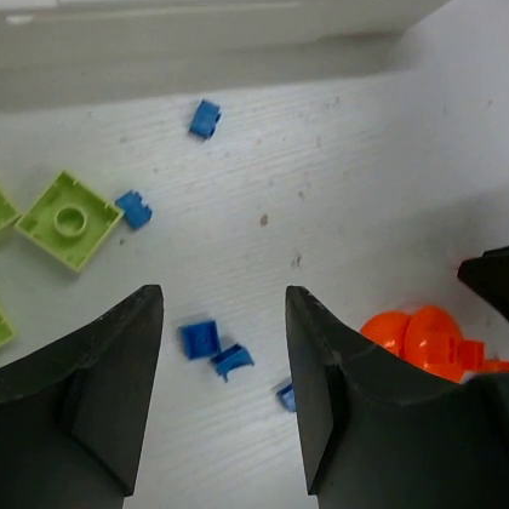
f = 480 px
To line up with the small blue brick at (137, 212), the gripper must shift left.
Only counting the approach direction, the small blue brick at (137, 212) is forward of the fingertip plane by 67 millimetres.
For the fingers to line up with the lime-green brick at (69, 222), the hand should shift 69 millimetres left.
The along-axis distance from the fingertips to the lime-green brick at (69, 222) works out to 51 millimetres.
